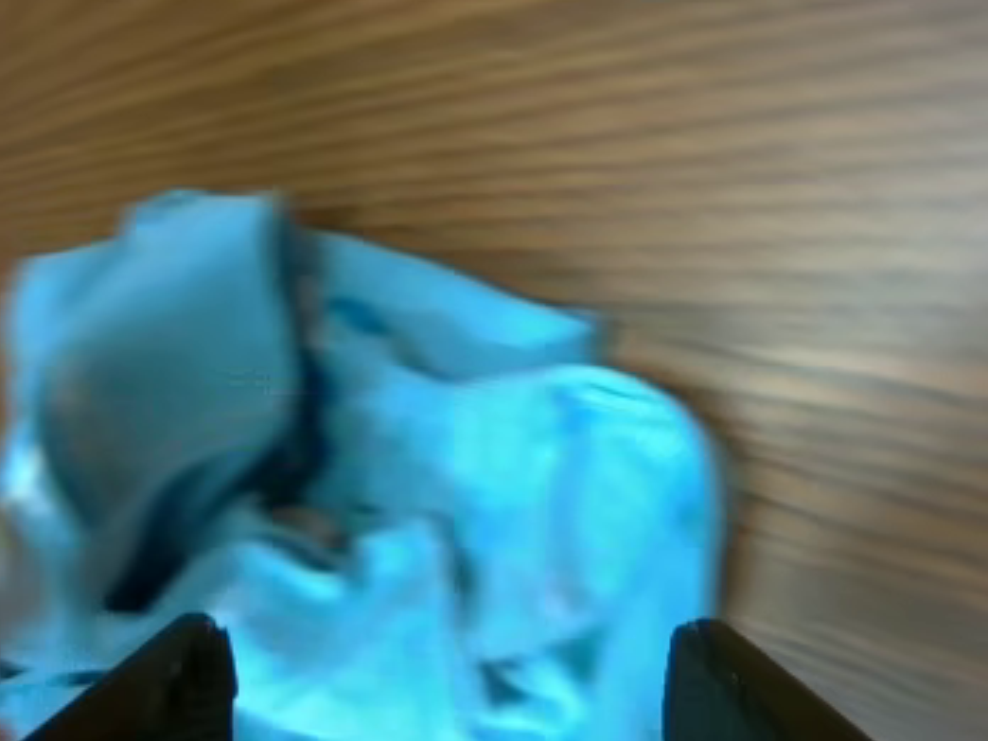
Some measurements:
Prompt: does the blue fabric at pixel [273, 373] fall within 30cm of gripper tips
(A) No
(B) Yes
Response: (B)

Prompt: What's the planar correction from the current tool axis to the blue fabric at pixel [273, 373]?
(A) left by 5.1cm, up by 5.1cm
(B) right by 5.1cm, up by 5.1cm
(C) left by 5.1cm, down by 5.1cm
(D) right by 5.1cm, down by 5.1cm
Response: (C)

